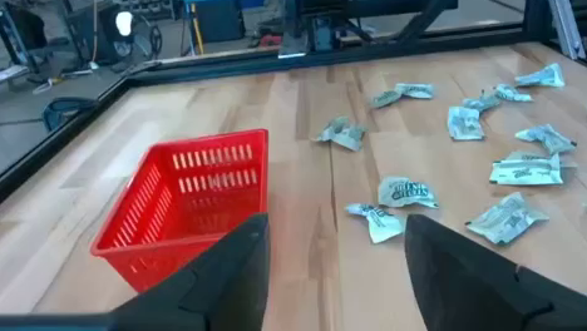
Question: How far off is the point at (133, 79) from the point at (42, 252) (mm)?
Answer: 424 millimeters

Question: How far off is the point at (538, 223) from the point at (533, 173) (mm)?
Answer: 68 millimeters

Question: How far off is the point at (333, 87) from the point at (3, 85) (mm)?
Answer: 3335 millimeters

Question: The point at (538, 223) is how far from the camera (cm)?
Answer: 32.6 centimeters

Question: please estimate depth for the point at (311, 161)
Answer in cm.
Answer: 44.3 centimeters

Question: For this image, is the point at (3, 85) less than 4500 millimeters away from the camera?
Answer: yes

